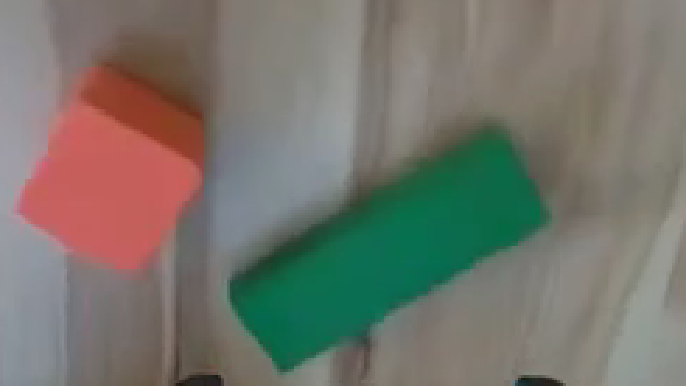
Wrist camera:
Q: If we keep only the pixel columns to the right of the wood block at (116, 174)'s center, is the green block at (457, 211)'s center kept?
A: yes
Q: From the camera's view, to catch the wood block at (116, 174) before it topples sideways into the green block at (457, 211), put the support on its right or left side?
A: right
